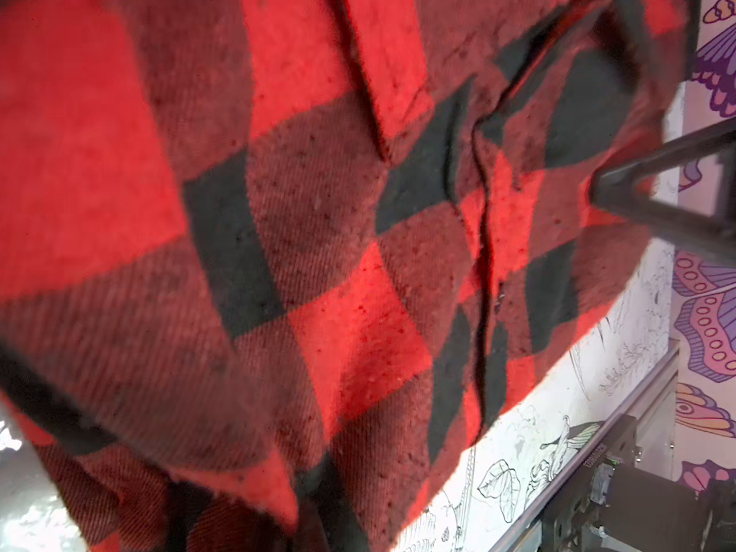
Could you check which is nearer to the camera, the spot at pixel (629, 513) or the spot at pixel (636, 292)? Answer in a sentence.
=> Of the spot at pixel (629, 513) and the spot at pixel (636, 292), the one in front from the camera's view is the spot at pixel (629, 513).
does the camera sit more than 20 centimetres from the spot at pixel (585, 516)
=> yes
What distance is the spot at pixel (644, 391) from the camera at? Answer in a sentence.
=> The depth of the spot at pixel (644, 391) is 53.0 centimetres.
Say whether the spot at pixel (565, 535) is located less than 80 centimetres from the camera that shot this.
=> yes
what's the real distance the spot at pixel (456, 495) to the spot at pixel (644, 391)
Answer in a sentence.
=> As the crow flies, the spot at pixel (456, 495) to the spot at pixel (644, 391) is 38.1 centimetres.
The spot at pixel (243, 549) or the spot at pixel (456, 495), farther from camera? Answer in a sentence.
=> Checking the spot at pixel (243, 549) against the spot at pixel (456, 495), the farther from the camera turns out to be the spot at pixel (456, 495).
